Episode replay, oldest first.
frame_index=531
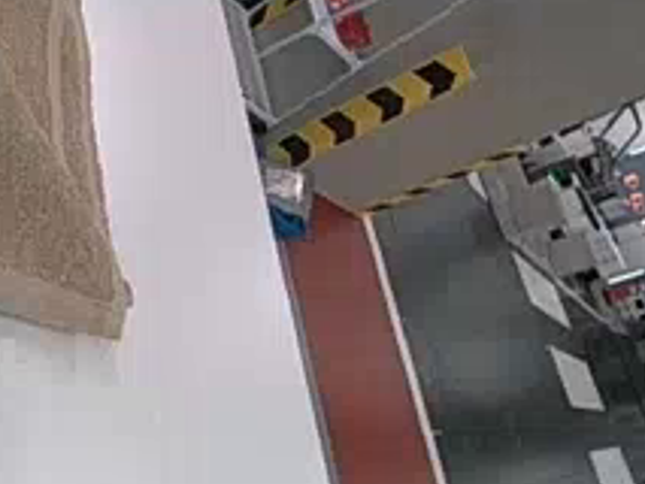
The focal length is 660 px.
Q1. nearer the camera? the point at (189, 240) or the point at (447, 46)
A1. the point at (189, 240)

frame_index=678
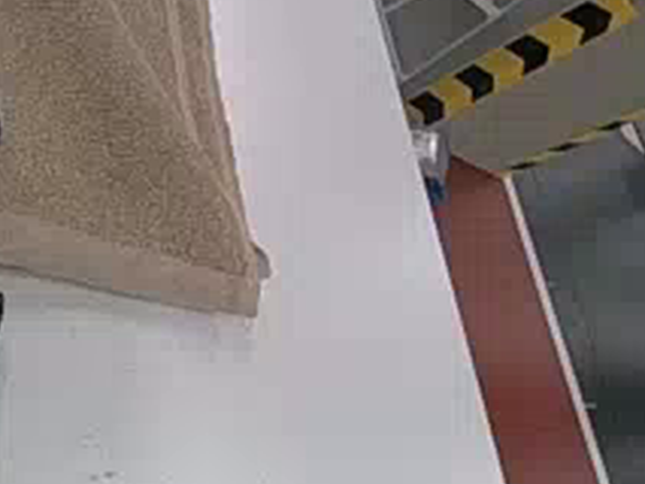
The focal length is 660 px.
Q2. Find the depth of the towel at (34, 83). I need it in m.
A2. about 0.23 metres

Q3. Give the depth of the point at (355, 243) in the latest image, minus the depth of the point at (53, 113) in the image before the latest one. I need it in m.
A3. 0.06 metres

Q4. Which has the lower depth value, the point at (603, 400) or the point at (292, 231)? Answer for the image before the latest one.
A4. the point at (292, 231)

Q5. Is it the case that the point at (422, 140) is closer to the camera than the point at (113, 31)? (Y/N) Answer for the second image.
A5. N

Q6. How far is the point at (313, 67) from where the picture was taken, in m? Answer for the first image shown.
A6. about 2.45 metres

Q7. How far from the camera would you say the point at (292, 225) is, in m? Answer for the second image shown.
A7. about 0.34 metres

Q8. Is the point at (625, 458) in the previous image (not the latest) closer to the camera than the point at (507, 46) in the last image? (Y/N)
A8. N

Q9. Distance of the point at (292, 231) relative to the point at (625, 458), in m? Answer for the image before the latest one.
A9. about 6.86 metres

